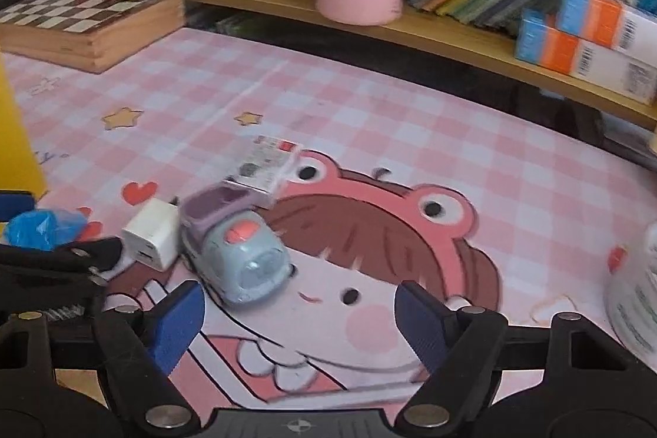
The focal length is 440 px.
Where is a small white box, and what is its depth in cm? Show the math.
Position in the image: (151, 235)
Opposite edges: (128, 222), (178, 242)
Size in pixels = sqrt((178 - 128)**2 + (242 - 222)**2) = 54 px
Real size ~ 2.9 cm
Distance = focal length * real size / size in pixels = 440 * 2.9 / 54 = 23.6 cm
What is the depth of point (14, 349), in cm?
6.9
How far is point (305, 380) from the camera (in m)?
0.184
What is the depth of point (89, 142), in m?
0.319
